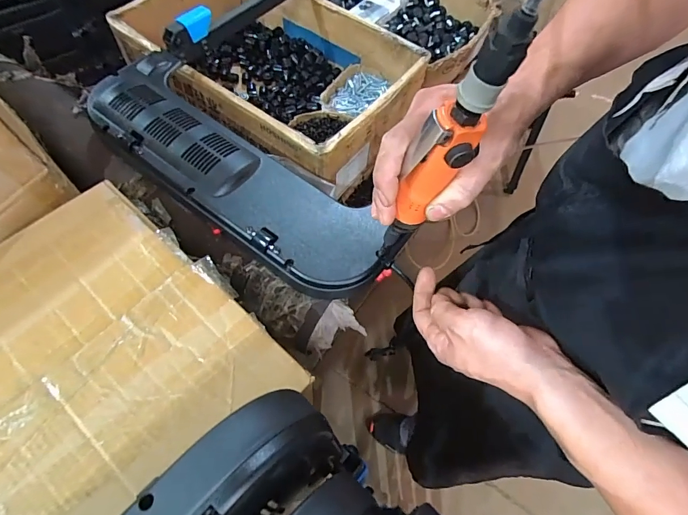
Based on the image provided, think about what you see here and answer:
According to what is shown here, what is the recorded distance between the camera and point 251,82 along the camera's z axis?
0.897 m

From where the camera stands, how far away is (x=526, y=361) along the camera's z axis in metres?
0.315

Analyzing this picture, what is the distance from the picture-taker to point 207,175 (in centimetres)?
48.7

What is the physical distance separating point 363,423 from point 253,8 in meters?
1.118

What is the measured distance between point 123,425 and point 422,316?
28.9cm

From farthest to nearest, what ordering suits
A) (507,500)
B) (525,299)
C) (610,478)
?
(507,500) > (525,299) > (610,478)

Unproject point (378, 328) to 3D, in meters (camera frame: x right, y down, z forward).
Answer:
(0.116, 0.241, 1.306)

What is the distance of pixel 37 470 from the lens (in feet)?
1.002

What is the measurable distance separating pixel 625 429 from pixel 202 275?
15.06 inches

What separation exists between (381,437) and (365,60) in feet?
3.362

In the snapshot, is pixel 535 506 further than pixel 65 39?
No

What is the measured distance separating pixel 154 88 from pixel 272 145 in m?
0.191

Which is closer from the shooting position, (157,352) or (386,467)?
(157,352)

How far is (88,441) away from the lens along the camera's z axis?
1.043 feet

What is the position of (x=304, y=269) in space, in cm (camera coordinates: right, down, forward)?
(-4.5, 1.4, 44.4)

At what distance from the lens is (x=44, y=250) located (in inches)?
16.07

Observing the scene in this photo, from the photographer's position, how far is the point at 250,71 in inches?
35.80

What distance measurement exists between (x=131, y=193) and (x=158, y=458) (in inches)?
13.95

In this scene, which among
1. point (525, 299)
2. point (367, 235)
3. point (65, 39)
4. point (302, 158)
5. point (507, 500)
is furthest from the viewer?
point (65, 39)

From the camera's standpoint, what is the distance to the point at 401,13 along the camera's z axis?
38.16 inches

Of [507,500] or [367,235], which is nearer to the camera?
[367,235]

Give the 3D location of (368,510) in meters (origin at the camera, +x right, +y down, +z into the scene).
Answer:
(0.016, 0.165, 0.251)

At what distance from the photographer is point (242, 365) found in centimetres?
35.4
